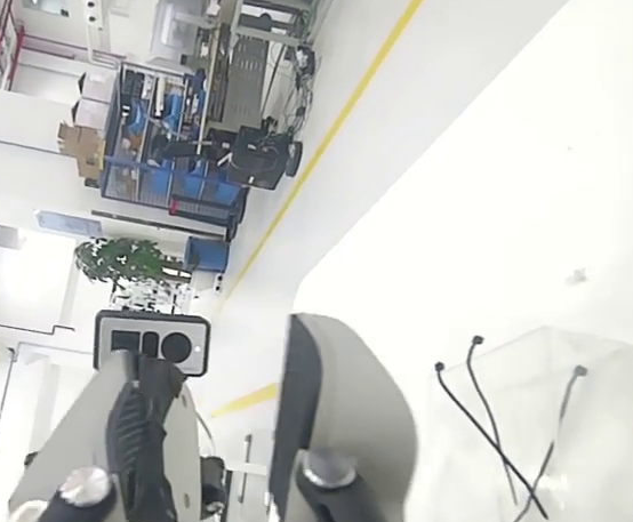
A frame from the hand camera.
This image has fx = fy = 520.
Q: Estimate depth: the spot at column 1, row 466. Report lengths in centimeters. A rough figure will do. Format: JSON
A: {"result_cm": 565}
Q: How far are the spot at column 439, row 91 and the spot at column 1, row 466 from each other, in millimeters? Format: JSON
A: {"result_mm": 6615}
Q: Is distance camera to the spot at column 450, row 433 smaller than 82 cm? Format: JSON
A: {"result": true}
